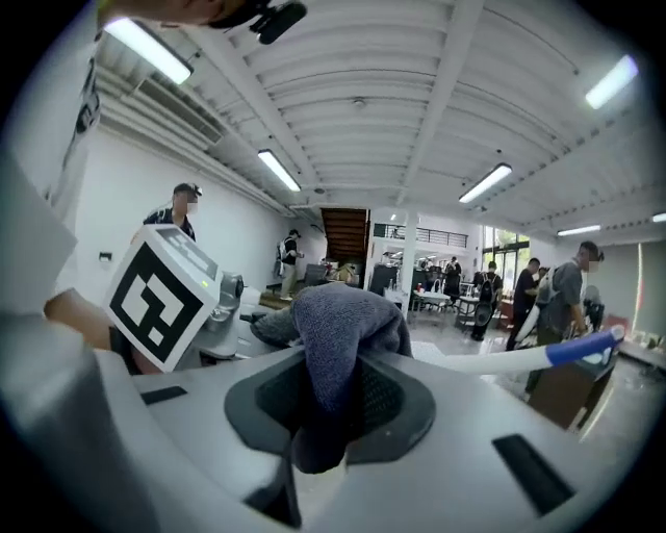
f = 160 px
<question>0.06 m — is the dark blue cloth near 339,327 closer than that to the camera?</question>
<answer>No.</answer>
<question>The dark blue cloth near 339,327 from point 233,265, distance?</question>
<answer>3.58 m.</answer>
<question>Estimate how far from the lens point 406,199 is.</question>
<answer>3.23 m.</answer>
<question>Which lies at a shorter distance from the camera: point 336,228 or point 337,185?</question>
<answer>Point 337,185.</answer>
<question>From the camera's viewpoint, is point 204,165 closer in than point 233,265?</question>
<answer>Yes.</answer>
